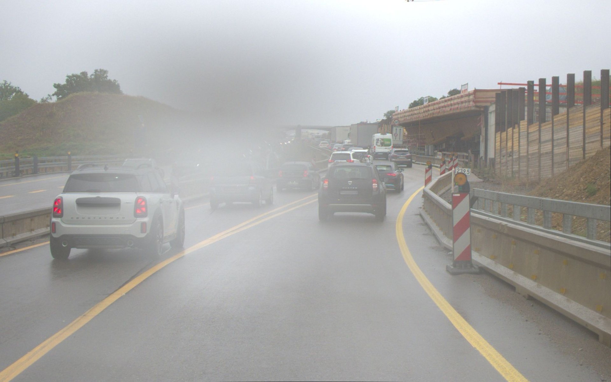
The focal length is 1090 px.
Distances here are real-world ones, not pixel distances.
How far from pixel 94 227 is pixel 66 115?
1794 millimetres

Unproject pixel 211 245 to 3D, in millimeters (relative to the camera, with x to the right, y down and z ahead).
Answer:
(-1808, 1147, 21527)

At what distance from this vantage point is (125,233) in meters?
17.1

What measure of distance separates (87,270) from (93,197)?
115 cm

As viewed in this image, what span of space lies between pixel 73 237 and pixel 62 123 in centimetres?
180

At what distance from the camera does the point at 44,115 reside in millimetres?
17200

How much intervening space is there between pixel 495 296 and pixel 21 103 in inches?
317

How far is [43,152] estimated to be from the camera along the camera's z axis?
56.6 feet

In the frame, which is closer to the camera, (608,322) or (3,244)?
(608,322)

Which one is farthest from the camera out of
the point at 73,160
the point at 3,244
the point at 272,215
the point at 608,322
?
the point at 272,215

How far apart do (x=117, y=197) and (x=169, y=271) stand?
148 cm

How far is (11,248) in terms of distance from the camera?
20565 millimetres

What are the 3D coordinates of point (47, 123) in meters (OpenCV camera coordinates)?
(-3.99, -0.99, 17.01)

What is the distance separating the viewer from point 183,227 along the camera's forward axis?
19.8 meters

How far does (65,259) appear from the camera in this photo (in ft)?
56.7

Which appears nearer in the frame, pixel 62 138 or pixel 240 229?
pixel 62 138

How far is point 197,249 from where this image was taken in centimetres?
2048

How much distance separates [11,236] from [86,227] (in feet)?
13.4

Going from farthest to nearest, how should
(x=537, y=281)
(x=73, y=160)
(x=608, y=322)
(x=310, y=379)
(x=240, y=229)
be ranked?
(x=240, y=229), (x=73, y=160), (x=537, y=281), (x=608, y=322), (x=310, y=379)

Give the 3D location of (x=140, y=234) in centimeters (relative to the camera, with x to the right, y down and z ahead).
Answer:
(-257, 73, 1719)

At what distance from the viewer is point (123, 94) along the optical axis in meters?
17.2

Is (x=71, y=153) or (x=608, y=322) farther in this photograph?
(x=71, y=153)

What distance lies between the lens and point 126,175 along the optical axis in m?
17.4
